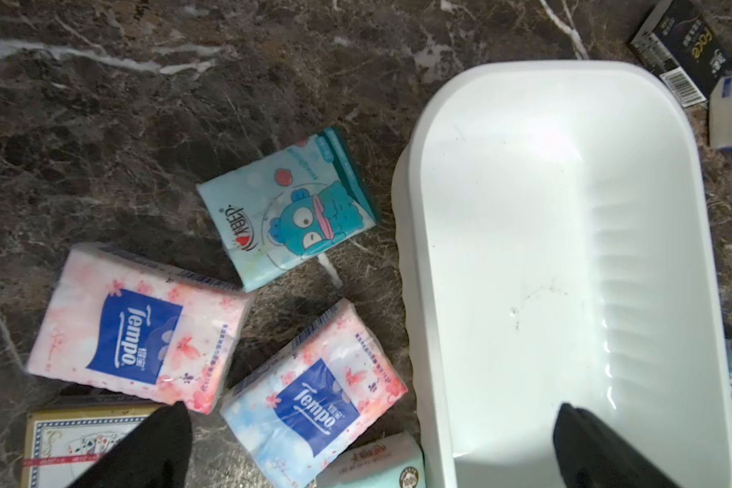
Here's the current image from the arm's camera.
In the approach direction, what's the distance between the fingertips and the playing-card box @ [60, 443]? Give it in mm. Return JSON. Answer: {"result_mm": 33}
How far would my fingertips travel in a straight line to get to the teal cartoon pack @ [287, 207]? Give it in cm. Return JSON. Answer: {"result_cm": 10.3}
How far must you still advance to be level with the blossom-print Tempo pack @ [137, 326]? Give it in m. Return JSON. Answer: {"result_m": 0.054}
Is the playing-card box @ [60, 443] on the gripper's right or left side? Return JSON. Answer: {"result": "left"}
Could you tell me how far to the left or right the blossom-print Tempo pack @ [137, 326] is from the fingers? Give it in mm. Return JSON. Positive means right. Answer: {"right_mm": -102}
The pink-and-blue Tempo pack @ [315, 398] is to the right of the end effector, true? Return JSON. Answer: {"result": false}
